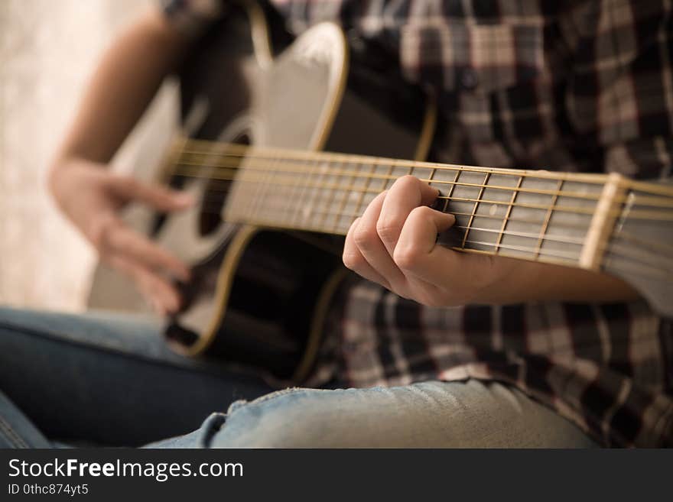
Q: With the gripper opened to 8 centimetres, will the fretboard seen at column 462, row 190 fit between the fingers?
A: Yes
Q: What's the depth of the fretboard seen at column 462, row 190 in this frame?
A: 591 millimetres, roughly.
